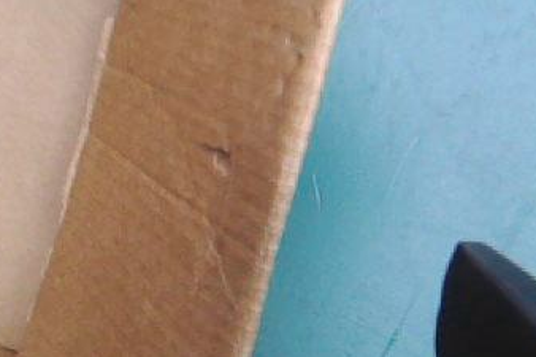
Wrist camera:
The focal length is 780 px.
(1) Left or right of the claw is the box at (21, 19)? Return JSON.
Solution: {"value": "left"}
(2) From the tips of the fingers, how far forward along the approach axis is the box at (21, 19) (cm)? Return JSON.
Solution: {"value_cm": 14.3}
